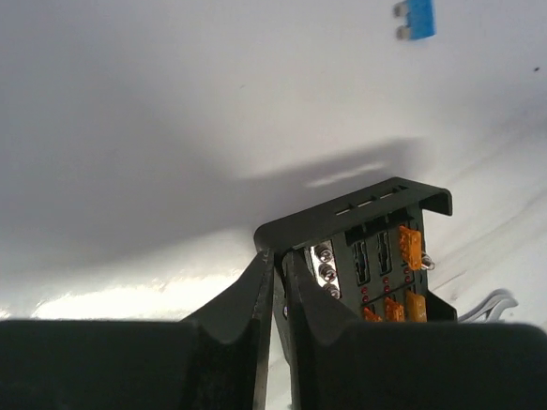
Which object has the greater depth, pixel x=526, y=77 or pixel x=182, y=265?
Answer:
Pixel x=526, y=77.
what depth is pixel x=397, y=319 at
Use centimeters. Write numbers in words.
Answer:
Eighteen centimetres.
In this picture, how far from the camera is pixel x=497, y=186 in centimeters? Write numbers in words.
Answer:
Twenty-two centimetres.
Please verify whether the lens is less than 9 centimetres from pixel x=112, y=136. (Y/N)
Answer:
N.
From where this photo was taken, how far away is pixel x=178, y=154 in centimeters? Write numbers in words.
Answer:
Fifteen centimetres.
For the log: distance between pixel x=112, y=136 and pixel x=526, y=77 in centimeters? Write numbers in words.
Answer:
Twenty-two centimetres.
